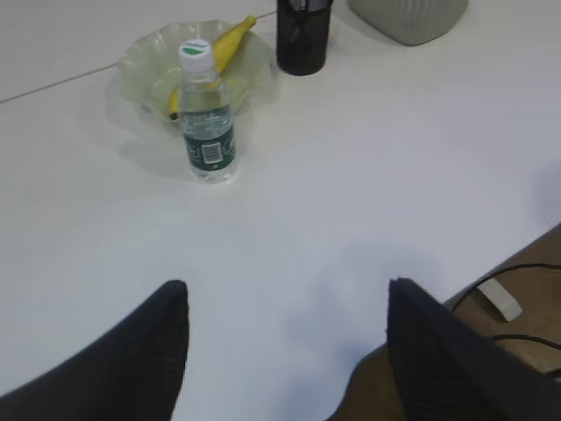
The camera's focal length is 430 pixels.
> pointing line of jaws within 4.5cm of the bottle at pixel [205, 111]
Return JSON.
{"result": false}
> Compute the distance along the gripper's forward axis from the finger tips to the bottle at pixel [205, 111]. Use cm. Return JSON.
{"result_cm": 35.8}
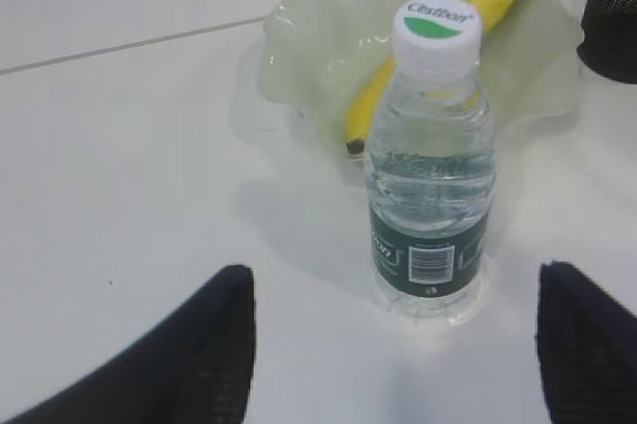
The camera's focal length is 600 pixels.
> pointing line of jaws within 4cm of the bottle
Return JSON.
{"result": true}
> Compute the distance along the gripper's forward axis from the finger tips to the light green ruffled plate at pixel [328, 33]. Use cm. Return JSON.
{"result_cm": 35.3}
